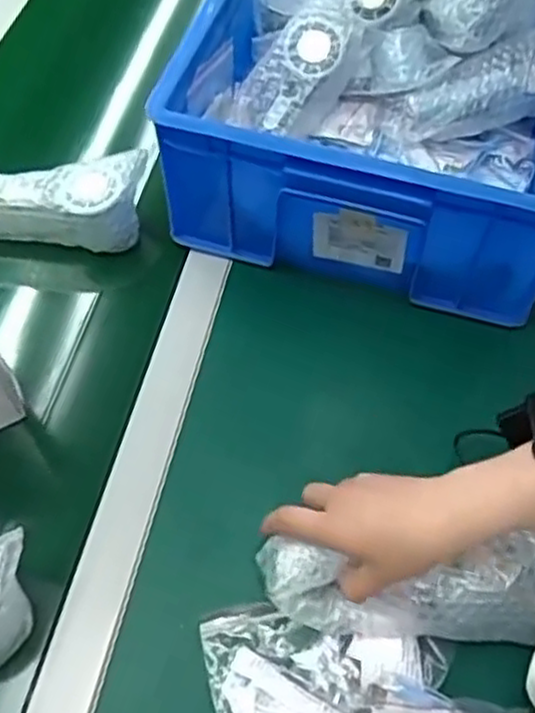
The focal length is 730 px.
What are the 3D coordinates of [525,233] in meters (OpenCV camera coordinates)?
(0.194, -0.093, 0.542)

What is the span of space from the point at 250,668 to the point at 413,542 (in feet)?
0.476

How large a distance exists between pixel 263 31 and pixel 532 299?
0.364 meters

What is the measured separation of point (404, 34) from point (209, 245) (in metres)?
0.272

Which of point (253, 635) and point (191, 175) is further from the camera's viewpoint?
point (191, 175)

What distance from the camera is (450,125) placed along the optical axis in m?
0.684

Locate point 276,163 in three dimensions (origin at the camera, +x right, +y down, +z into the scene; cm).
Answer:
(0.7, -14.7, 54.4)

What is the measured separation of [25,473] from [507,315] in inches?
18.99

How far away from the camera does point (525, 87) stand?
2.244ft

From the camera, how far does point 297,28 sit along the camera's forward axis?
0.628m

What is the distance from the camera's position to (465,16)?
0.631 meters

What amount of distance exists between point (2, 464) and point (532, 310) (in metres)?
0.515

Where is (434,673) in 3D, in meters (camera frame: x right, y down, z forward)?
(0.111, 0.207, 0.513)

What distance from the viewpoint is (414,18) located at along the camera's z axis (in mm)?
665

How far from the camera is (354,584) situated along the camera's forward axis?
0.486m

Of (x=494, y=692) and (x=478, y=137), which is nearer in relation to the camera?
(x=494, y=692)

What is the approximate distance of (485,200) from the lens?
1.713 feet

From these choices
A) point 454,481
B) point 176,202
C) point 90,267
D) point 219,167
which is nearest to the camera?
point 454,481

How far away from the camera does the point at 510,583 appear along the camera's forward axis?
1.577 ft

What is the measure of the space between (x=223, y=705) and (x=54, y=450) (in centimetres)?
34.3

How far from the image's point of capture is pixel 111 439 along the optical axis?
0.776m

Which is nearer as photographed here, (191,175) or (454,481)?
(454,481)

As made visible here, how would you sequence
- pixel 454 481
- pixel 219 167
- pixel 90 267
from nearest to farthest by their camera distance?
pixel 454 481, pixel 219 167, pixel 90 267
